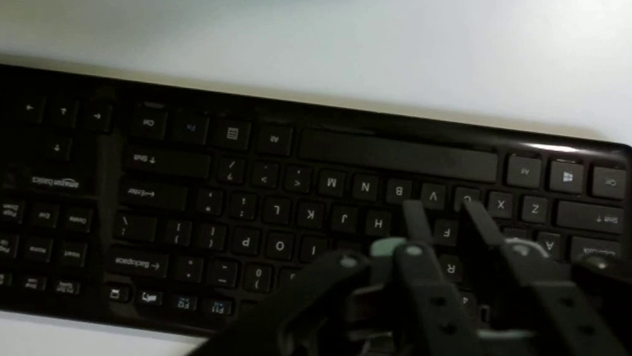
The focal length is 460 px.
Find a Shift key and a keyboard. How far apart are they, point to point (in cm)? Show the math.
Shift key: pixel (591, 217), depth ≈ 25.2 cm
Keyboard: pixel (156, 197), depth ≈ 25.6 cm
Offset in the image plane ≈ 24.3 cm
Depth offset = 25.6 - 25.2 = 0.4 cm
Distance = √(offset in the image plane² + depth offset²) = √(24.3² + 0.4²) = 24.3 cm
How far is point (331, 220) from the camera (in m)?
0.254
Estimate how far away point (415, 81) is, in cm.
27.5
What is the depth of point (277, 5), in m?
0.277
